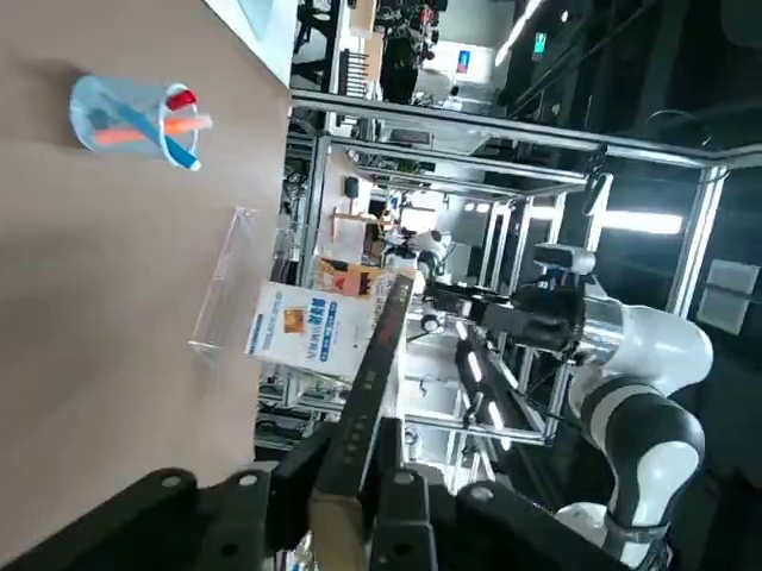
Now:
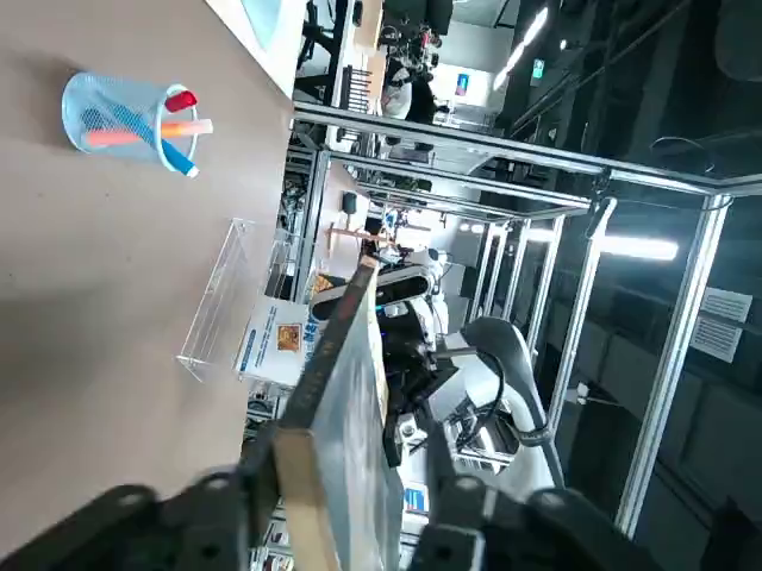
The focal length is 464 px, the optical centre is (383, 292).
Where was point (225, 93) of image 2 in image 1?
[223, 85]
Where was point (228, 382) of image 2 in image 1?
[238, 365]
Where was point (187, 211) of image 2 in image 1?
[191, 202]
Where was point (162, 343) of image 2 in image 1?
[174, 329]
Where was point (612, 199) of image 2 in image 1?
[608, 175]
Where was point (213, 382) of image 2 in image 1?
[225, 365]
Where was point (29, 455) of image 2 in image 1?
[57, 434]
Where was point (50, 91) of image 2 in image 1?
[58, 94]
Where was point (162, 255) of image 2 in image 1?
[170, 245]
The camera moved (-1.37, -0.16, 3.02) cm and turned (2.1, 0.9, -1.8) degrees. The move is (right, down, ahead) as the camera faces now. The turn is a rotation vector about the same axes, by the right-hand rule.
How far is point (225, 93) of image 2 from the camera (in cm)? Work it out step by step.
Same point in image 1: (223, 85)
Lens distortion: small
Corrected for the turn = (223, 85) rotated by (-2.1, -0.9, 1.8) degrees = (224, 99)
Disparity in y = 99 − 93 = 6 px, too small to triangulate
Depth by eye ≈ 82.4 cm
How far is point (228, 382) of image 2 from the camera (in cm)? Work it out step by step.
Same point in image 1: (238, 365)
Lens distortion: small
Corrected for the turn = (238, 365) rotated by (-2.1, -0.9, 1.8) degrees = (226, 378)
Disparity in y = 378 − 382 = -4 px, too small to triangulate
Depth by eye ≈ 114.3 cm
